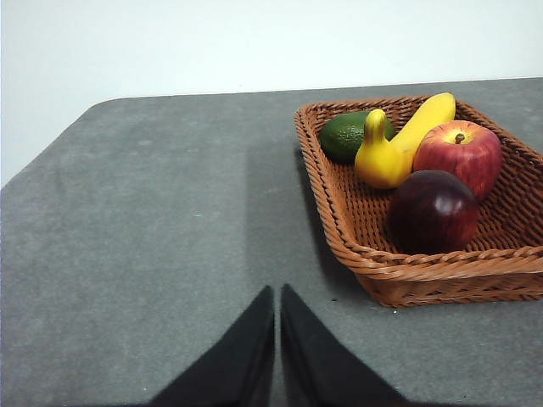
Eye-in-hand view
From the look of it, the yellow banana at (403, 144) is 14 inches from the camera.
In the comparison between the red apple at (458, 153) and the green avocado at (348, 135), the closer to the camera is the red apple.
The spot at pixel (164, 277) lies at roughly 12 inches from the camera.
Looking through the camera, the spot at pixel (391, 21) is about 26 inches away.
